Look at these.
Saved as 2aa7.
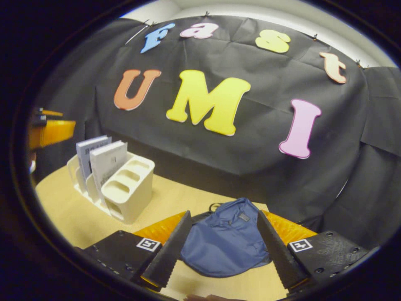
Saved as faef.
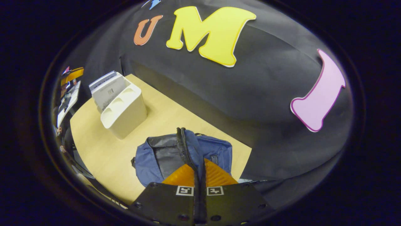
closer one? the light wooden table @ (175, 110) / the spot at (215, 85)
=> the spot at (215, 85)
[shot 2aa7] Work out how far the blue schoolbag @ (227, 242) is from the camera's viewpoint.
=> 31.5 cm
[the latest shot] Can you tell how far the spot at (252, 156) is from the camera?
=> 50.6 cm
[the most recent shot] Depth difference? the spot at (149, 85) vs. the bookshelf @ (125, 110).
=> 34.1 cm
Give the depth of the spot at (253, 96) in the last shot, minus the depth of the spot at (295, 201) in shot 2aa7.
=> -24.9 cm
